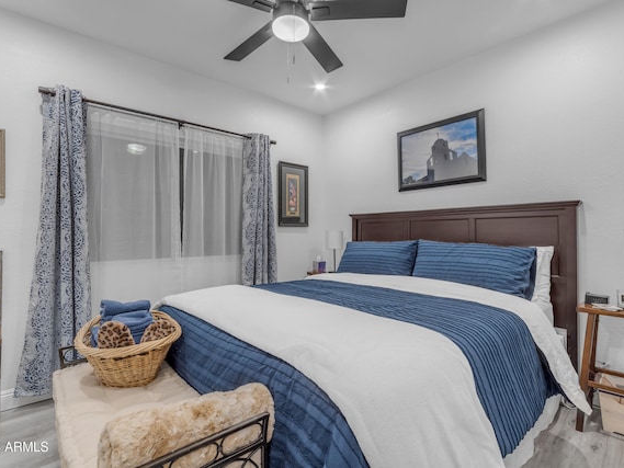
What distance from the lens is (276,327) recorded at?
1324 mm

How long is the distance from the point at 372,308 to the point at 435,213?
1.74m

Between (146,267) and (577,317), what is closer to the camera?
(577,317)

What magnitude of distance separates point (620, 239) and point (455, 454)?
2083mm

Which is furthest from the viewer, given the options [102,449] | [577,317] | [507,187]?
[507,187]

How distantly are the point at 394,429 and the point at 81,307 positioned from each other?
2.47 m

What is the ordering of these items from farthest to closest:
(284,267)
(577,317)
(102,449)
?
(284,267) → (577,317) → (102,449)

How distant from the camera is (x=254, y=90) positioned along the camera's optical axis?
364 centimetres

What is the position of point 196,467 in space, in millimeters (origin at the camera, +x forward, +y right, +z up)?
(853, -294, -599)

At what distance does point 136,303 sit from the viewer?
1.74m

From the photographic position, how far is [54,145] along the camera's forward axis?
2.38 meters

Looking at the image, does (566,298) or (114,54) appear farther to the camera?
(114,54)

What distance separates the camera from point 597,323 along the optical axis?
198 cm

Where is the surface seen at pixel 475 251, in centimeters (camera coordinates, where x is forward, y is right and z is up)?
(234, 118, -13)

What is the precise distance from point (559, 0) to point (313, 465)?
3.04m

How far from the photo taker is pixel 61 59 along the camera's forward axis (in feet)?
8.43

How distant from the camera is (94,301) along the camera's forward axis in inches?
105

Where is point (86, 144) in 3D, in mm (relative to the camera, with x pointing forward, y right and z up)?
(2607, -1750, 698)

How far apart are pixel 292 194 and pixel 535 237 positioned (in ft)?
8.22

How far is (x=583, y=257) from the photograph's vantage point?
224 cm

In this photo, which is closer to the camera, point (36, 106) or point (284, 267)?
point (36, 106)

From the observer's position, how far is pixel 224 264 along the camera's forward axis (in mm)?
3377

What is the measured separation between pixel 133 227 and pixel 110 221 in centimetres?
17
